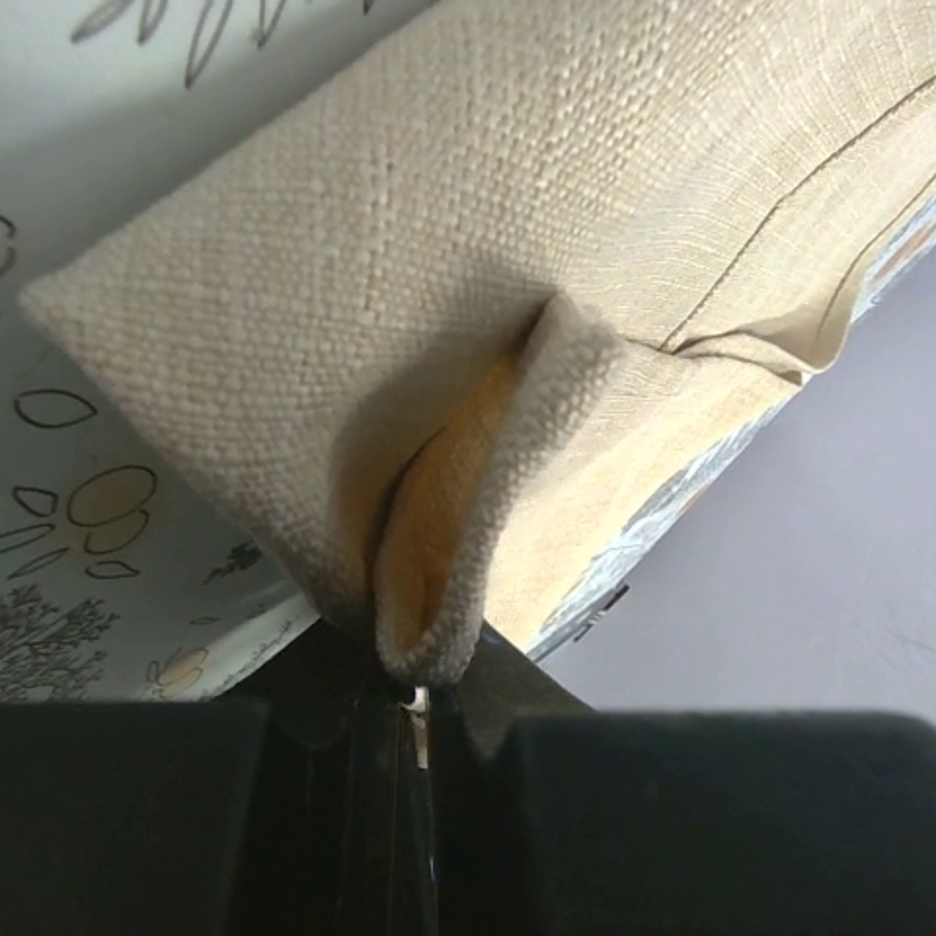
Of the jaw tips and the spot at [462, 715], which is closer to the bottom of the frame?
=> The spot at [462, 715].
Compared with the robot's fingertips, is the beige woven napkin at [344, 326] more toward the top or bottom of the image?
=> Top.
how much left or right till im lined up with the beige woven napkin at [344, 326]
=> 0.6 cm to the left.
